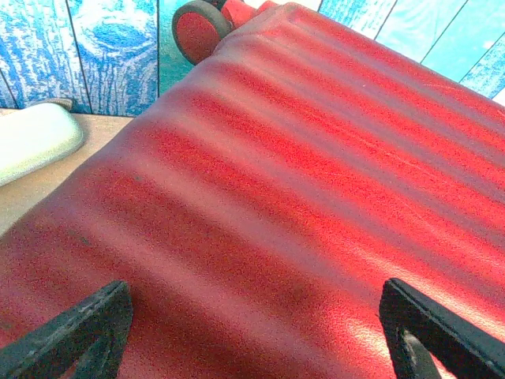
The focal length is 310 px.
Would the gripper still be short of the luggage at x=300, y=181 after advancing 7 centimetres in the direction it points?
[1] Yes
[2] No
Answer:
2
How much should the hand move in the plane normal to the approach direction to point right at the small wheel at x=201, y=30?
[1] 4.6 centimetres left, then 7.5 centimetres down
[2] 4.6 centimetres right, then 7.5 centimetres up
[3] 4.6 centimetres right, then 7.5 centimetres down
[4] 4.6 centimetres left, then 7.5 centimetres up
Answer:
4
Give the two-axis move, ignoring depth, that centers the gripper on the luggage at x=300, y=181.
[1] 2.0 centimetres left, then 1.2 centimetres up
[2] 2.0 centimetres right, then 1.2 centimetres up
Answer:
2
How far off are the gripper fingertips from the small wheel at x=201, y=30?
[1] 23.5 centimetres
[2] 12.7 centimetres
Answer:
1
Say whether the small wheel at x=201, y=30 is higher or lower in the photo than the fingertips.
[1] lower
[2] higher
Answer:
2
